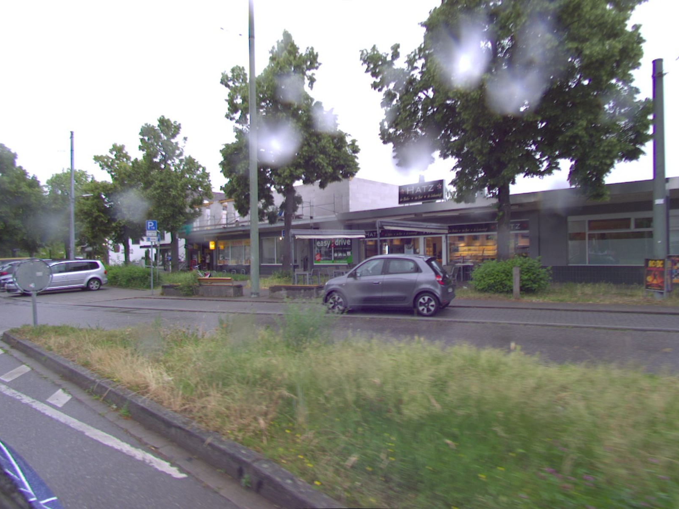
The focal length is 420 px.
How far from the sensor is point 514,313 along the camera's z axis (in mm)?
10356

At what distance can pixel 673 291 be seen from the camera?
38.0 feet

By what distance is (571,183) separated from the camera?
1537cm

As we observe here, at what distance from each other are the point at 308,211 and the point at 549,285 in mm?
18244

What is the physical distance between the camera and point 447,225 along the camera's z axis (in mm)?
22351

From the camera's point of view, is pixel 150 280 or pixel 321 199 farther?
pixel 321 199

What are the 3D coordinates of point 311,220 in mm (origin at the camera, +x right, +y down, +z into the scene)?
(-1632, -1944, 24867)

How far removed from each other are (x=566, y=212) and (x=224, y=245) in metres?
27.7

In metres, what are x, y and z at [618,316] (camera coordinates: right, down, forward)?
(6.27, 1.35, 9.38)

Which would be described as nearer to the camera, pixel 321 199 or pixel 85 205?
pixel 321 199

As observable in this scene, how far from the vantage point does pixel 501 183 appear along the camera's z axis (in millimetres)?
13936

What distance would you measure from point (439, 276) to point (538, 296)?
16.0 ft

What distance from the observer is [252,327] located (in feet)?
52.6

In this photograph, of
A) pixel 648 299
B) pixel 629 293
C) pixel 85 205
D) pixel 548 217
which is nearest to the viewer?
pixel 648 299

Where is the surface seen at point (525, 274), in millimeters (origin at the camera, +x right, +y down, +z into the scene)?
(6098, 632, 13728)

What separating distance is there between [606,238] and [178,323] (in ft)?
59.1

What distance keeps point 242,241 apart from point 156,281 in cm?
1259

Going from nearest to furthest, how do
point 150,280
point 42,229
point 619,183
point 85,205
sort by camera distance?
point 619,183 → point 150,280 → point 85,205 → point 42,229

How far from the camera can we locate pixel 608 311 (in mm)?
9947

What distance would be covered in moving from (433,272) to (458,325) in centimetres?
168

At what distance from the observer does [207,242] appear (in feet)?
124

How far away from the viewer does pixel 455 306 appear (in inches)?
463
